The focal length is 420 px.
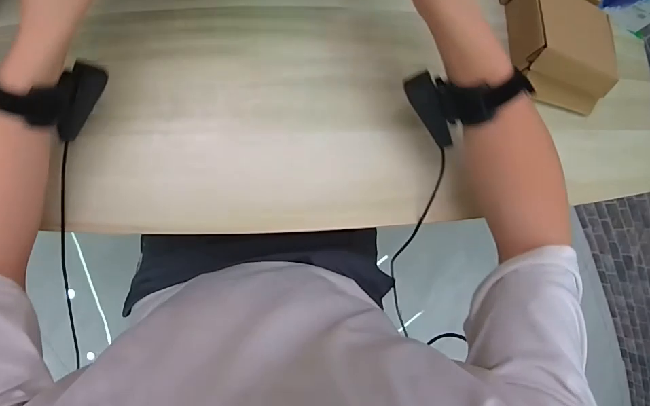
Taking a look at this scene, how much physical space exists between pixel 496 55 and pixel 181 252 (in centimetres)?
42.5

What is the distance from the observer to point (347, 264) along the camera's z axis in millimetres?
556

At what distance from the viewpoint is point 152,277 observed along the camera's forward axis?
52.0 cm

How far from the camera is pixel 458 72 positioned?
32.2 centimetres

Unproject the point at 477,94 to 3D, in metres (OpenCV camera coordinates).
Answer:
(0.132, -0.083, 0.326)

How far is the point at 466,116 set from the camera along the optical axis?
0.348 meters

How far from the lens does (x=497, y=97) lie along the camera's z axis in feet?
1.053

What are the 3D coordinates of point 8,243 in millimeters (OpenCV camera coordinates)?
(-241, 40, 258)

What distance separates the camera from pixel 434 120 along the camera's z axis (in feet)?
1.229

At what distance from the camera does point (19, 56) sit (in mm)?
218

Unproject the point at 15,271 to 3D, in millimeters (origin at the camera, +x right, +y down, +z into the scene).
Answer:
(-257, 69, 285)

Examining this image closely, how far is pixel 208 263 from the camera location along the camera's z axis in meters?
0.500

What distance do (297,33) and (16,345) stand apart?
1.286ft

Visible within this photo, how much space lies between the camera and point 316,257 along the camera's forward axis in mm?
534
